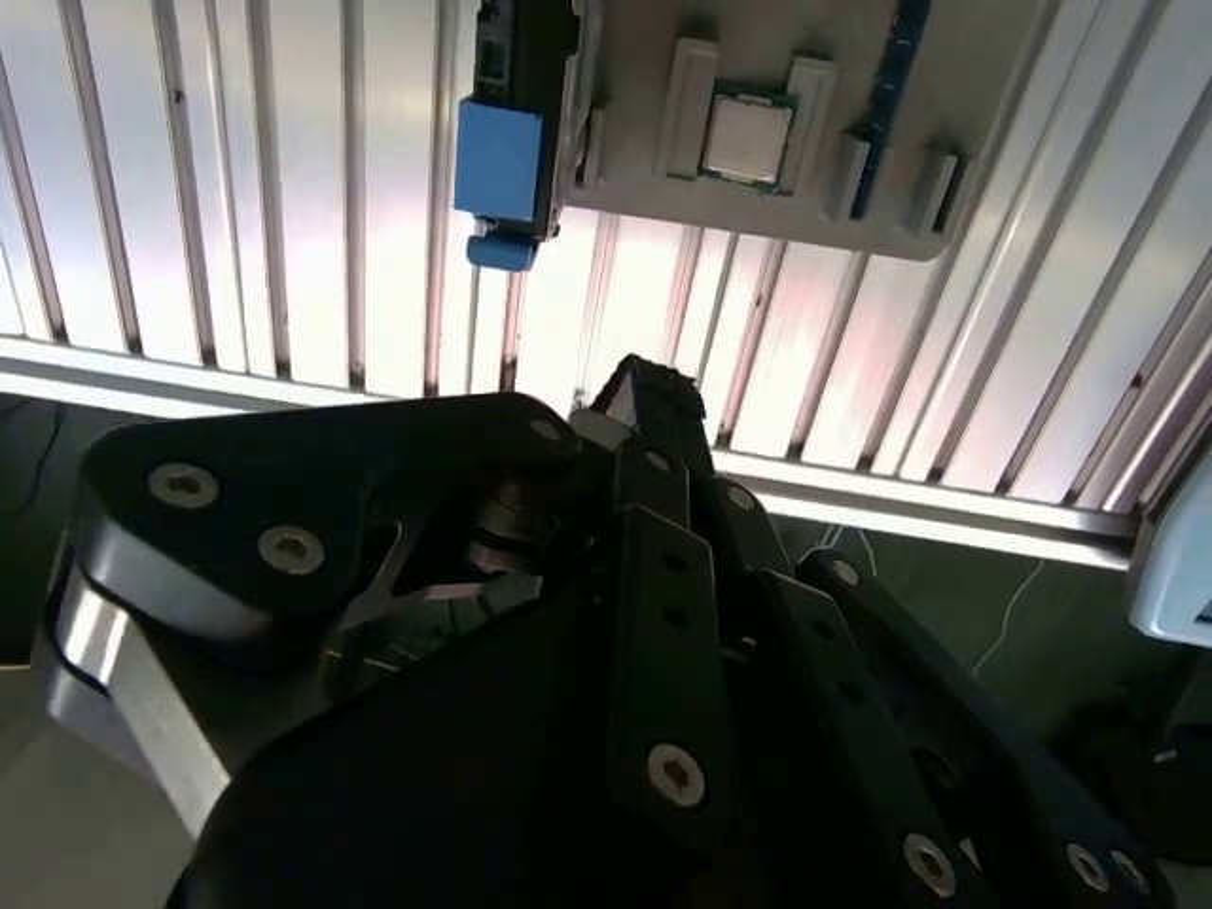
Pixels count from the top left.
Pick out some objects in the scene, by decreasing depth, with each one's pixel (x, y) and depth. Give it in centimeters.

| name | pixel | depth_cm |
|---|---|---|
| light blue plastic object | [1173, 595] | 39.7 |
| light blue plastic object | [499, 252] | 19.4 |
| light blue plastic object | [497, 148] | 18.5 |
| blue and black device | [508, 148] | 18.5 |

